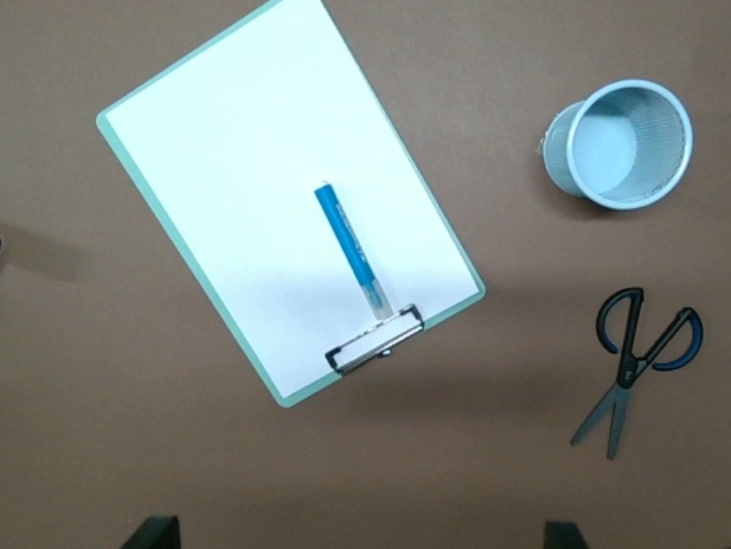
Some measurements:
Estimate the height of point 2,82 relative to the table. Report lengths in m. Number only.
0.000
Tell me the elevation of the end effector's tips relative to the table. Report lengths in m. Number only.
0.407
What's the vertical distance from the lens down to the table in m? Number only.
0.556
